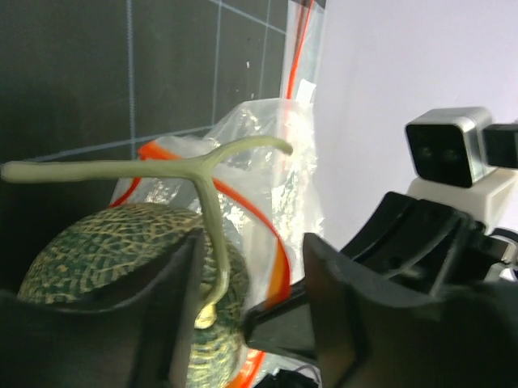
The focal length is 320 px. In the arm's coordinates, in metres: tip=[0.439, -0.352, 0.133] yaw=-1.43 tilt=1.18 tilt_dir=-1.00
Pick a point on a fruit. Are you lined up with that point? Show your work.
Fruit: at (97, 242)
Where the gripper would land if it went straight down: (78, 189)
Gap right in the picture: about -0.042 m (measured parallel to the ground, though from here the point appears right of the landing spot)
Gap up in the picture: about 0.008 m (measured parallel to the ground, though from here the point appears below the landing spot)
Picture right, in the arm's axes = (cos(yaw), sin(yaw)) = (cos(-1.43), sin(-1.43)) = (0.140, -0.990)
Picture up, in the arm's axes = (-sin(yaw), cos(yaw)) = (0.990, 0.140)
Move = gap right * picture right + gap up * picture up = -0.042 * (0.140, -0.990) + 0.008 * (0.990, 0.140) = (0.002, 0.043) m
New position = tip + move = (0.439, -0.352) + (0.002, 0.043) = (0.441, -0.309) m
Distance to move = sqrt(0.002^2 + 0.043^2) = 0.043 m
Lined up (within 0.02 m)? 0.043 >= 0.02, so no
